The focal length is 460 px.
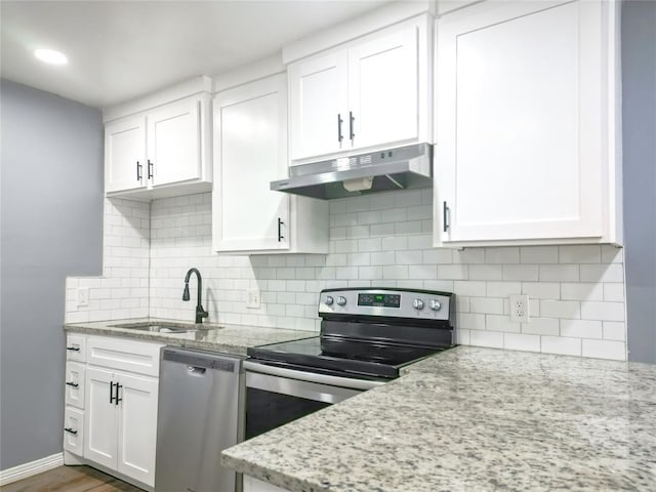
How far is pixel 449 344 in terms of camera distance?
2062 mm

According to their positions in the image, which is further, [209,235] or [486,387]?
[209,235]

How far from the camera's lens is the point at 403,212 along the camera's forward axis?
2334 millimetres

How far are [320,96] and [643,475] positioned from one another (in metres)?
1.90

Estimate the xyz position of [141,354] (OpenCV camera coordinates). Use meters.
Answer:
(-1.05, 0.61, 2.57)

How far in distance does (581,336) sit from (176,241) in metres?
2.66

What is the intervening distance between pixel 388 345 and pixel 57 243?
7.51 feet

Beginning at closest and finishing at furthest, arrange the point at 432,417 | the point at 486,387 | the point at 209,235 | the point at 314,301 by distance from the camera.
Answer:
the point at 432,417
the point at 486,387
the point at 314,301
the point at 209,235

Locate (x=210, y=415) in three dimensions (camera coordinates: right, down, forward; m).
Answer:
(-0.55, 0.79, 2.13)

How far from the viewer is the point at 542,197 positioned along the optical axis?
5.38ft

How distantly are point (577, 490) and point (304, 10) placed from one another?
2.02 meters

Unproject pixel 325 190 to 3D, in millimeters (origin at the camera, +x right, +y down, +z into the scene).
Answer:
(-13, -287, 2342)

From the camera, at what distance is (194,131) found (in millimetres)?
2779

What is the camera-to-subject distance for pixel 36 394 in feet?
9.50

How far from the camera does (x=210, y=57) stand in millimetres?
2516

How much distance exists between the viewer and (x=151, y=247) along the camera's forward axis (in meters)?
3.55

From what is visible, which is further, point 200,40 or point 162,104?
point 162,104

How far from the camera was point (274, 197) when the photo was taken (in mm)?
2439

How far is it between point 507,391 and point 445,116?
43.6 inches

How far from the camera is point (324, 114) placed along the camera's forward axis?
7.17 feet

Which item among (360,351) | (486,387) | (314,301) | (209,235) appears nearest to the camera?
(486,387)

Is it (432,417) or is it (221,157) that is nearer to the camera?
(432,417)

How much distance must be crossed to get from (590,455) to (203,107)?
8.52 ft
